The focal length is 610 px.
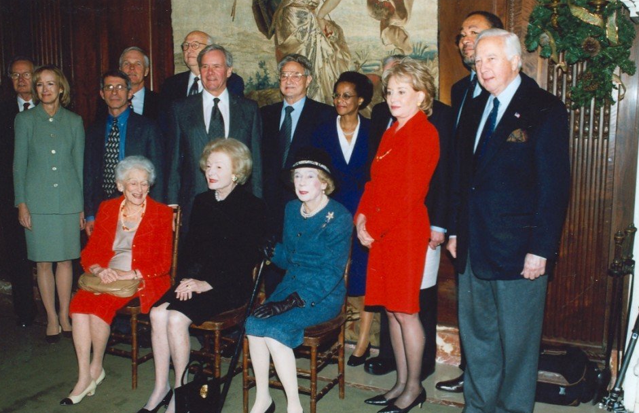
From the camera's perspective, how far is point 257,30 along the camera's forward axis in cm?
504

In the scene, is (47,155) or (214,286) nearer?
(214,286)

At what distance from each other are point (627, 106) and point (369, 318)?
222cm

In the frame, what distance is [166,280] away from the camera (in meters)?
4.05

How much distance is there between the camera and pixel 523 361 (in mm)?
3169

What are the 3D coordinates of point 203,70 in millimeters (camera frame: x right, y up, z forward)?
(-811, 946, 4288)

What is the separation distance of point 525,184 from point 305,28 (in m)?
2.48

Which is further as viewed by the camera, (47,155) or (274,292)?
(47,155)

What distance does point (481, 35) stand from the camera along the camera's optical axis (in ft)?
10.1

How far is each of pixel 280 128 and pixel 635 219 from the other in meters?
2.38

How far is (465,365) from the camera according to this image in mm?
3728

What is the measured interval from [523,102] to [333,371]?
2.34 m

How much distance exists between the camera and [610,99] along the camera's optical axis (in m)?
3.94

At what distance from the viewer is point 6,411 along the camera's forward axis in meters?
3.71

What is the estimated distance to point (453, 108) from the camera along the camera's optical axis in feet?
12.6

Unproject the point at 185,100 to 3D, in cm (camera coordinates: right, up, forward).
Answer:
(-95, 75, 435)

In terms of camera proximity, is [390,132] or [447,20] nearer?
[390,132]

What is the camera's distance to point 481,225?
3179mm

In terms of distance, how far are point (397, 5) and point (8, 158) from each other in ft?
11.5

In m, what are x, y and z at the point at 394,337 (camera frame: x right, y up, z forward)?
(0.44, -0.78, 3.63)

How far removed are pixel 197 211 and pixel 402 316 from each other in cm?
142
